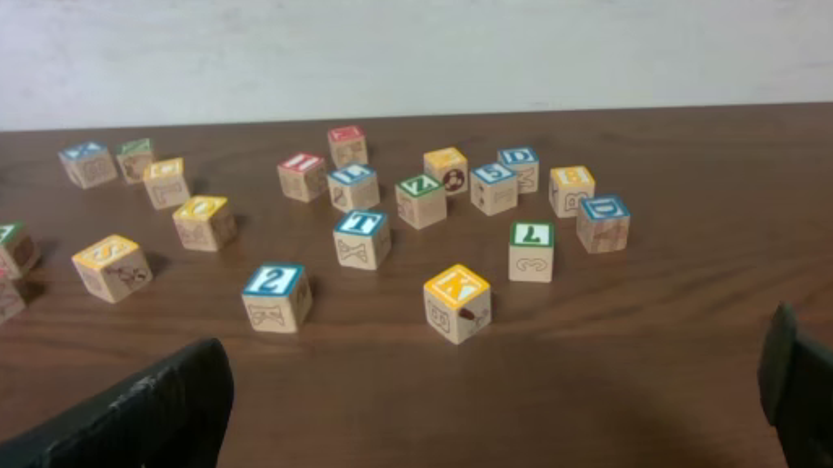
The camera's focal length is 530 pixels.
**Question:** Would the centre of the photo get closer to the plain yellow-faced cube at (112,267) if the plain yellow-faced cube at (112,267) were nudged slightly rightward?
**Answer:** yes

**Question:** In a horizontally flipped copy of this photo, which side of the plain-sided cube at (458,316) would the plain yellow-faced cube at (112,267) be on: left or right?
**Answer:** right

